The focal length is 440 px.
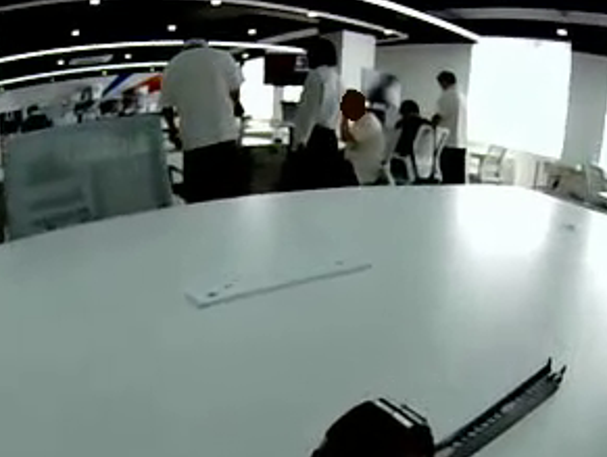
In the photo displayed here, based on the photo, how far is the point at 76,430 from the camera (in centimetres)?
32.1

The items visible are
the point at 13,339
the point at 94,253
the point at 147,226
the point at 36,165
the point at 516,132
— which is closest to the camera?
the point at 13,339

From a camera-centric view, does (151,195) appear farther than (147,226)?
Yes

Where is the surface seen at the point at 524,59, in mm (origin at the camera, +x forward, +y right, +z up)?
(6095, 3343, 2914)

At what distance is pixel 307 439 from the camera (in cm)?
32.4

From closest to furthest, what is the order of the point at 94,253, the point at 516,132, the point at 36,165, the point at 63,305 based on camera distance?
the point at 63,305, the point at 94,253, the point at 36,165, the point at 516,132

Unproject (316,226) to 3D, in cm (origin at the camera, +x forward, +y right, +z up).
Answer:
(94.1, 2.6, 0.5)

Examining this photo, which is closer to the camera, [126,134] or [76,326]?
[76,326]

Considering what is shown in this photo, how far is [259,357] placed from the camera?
0.444 meters

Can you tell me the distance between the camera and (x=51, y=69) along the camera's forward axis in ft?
19.627

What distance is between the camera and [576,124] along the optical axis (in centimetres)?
546.3

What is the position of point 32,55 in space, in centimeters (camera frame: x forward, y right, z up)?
(552.0, -409.4, 293.4)

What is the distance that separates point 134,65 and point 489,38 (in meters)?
5.651

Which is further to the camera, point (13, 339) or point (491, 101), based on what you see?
point (491, 101)

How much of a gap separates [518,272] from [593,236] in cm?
55.8

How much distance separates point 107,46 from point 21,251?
6.683m

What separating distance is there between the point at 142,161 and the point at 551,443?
1.233m

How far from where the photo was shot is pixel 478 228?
1.004 metres

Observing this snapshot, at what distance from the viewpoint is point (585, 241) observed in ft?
3.318

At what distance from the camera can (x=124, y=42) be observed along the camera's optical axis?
6.354m

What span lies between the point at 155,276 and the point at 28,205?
713 millimetres

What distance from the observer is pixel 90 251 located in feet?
2.646

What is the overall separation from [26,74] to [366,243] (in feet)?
23.626
